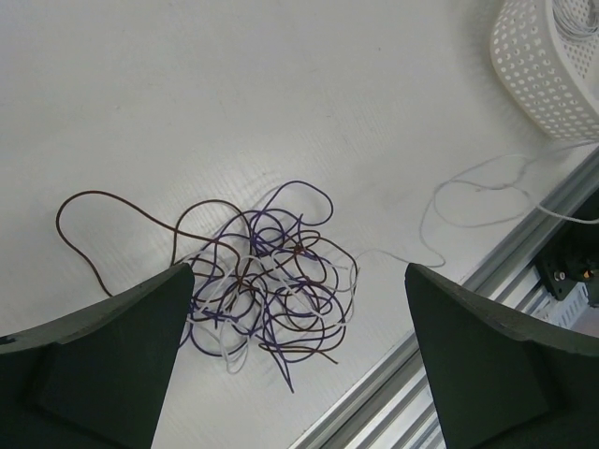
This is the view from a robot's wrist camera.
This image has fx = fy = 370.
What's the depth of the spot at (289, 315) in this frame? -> About 31.7 centimeters.
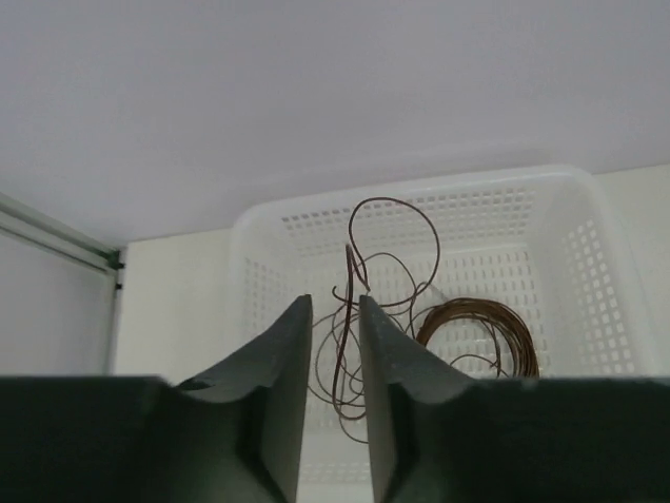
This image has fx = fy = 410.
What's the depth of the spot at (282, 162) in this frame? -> About 40.4 centimeters.
